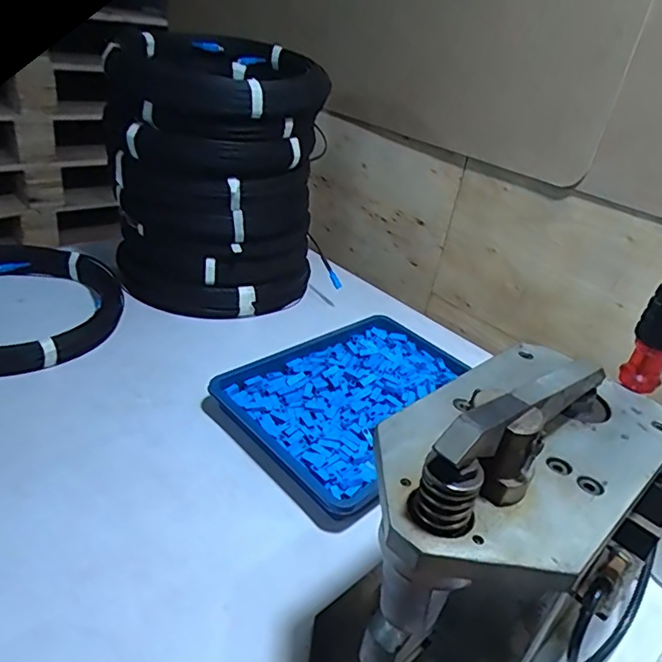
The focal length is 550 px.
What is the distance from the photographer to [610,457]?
13.72 inches

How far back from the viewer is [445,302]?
1030 millimetres

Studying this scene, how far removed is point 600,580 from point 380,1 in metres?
0.878

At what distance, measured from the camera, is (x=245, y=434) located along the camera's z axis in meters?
0.620

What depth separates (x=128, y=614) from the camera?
442mm

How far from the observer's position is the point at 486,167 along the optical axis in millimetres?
896

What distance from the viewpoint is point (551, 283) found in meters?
0.869

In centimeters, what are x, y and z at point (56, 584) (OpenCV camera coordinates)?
(-22.4, 20.7, 44.7)

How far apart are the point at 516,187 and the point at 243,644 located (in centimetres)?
74.2

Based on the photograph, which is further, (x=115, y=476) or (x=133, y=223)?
(x=133, y=223)

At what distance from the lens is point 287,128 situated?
720 mm

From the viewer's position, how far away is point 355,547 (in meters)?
0.517

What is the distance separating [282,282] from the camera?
2.848 ft

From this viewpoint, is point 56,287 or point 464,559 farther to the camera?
point 56,287

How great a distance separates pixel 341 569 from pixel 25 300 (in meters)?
0.601

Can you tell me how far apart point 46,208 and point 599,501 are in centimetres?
139.9

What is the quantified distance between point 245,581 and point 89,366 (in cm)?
35.2

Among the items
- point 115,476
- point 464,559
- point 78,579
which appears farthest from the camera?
point 115,476

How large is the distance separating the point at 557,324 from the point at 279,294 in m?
0.447

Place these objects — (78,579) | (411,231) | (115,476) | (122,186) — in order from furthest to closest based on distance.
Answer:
(411,231) → (122,186) → (115,476) → (78,579)

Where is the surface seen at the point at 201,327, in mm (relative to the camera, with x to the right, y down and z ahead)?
(-185, -5, 785)

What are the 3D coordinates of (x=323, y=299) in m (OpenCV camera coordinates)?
(-0.013, -0.054, 0.925)
